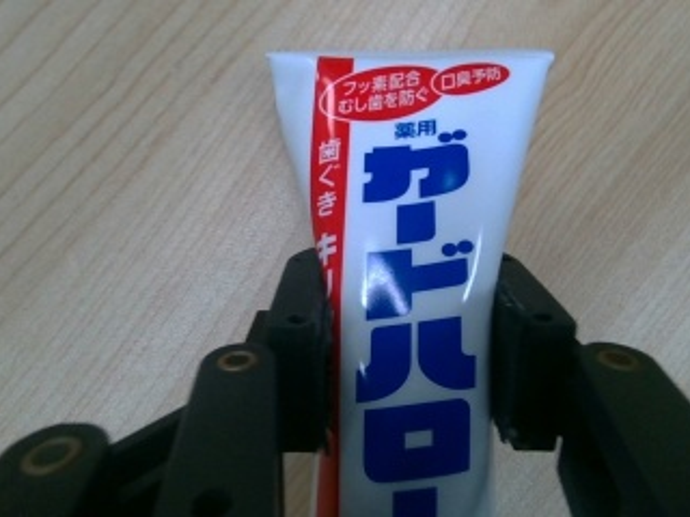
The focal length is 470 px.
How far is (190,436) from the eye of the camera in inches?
2.16

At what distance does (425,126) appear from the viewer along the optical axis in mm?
89

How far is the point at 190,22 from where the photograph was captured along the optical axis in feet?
0.378

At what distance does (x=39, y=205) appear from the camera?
113 millimetres

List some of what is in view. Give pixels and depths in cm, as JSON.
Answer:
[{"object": "white toothpaste tube", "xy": [421, 216], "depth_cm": 8.1}]

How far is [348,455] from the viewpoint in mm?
78

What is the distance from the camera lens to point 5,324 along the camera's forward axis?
0.369 ft

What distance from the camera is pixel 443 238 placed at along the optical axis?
0.258 feet

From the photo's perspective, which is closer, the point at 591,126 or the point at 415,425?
the point at 415,425

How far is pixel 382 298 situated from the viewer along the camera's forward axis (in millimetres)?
78

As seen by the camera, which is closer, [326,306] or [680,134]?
[326,306]

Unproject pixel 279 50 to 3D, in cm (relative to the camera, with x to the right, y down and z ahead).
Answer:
(-1.6, -5.2, 11.5)

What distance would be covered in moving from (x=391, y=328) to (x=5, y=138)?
0.348 feet

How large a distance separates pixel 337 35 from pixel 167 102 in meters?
0.045

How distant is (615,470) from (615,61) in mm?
104

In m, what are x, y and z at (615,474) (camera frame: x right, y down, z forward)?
(0.032, 0.026, 0.055)

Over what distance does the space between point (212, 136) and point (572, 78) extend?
0.091 m
